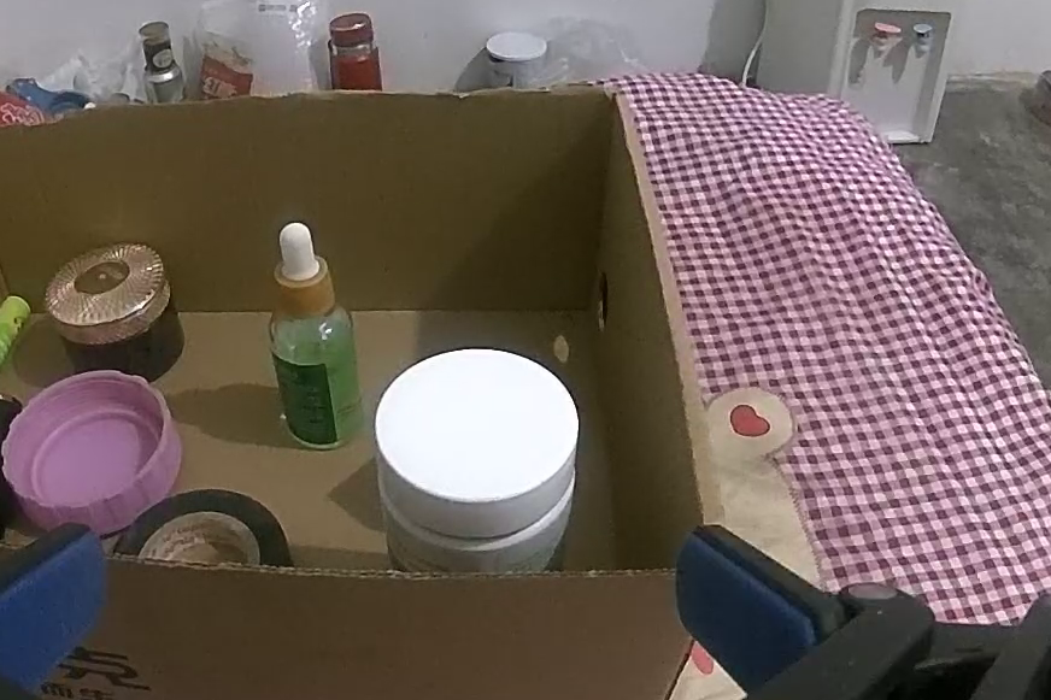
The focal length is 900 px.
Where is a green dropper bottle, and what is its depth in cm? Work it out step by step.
Position in the image: (312, 333)
Edges: (270, 339), (353, 331)
Apparent size = √((353 - 270)² + (339 - 331)²) = 83 px
True size ≈ 3.0 cm
Depth = focal length × true size / apparent size = 900 × 3.0 / 83 = 32.5 cm
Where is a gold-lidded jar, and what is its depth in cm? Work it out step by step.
Position in the image: (111, 300)
Edges: (60, 333), (172, 300)
Apparent size = √((172 - 60)² + (333 - 300)²) = 117 px
True size ≈ 5.0 cm
Depth = focal length × true size / apparent size = 900 × 5.0 / 117 = 38.5 cm
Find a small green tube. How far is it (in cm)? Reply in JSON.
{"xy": [11, 317], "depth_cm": 40.9}
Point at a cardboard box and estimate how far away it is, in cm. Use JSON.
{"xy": [493, 218], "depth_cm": 37.5}
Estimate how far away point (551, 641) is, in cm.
19.8
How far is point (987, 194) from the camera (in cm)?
126.9
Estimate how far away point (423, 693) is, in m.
0.23
